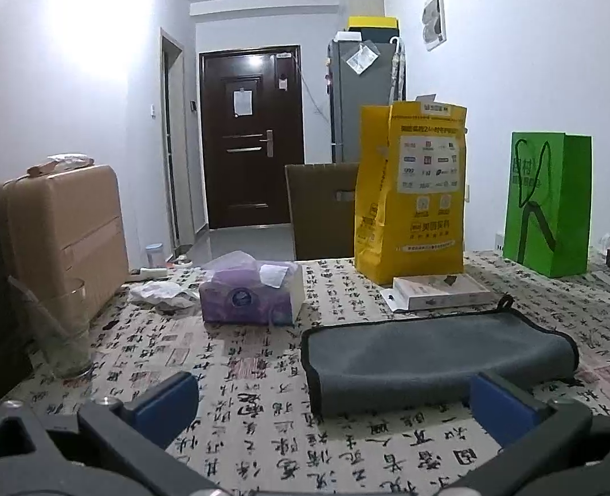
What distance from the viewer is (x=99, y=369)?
0.469 meters

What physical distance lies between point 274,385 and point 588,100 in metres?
1.218

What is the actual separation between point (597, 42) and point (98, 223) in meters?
1.334

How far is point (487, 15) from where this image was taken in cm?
158.6

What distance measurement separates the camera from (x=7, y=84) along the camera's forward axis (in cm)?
250.6

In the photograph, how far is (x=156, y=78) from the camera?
3.260m

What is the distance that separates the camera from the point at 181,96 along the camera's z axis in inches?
163.70

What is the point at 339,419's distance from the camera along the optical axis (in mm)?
369

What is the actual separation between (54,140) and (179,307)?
267.9 centimetres

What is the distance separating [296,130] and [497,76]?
3.284 metres

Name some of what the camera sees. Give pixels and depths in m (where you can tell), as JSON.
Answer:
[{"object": "grey towel", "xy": [430, 359], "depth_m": 0.431}, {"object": "green bag", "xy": [548, 204], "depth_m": 0.696}, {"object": "yellow bag", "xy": [410, 192], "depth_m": 0.668}, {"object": "glass", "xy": [63, 330]}, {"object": "calligraphy-print tablecloth", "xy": [339, 450], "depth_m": 0.327}, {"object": "flat box", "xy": [442, 290], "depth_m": 0.613}]

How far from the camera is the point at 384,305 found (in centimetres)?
62.7

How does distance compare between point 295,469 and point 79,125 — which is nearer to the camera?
point 295,469

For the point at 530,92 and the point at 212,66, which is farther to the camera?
the point at 212,66

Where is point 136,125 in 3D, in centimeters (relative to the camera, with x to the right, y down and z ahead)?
(-123.0, -89.3, 287.1)

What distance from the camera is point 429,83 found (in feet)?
8.329

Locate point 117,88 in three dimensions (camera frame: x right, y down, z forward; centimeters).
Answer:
(-129.3, -110.2, 260.3)

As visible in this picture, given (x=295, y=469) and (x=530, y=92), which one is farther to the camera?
(x=530, y=92)
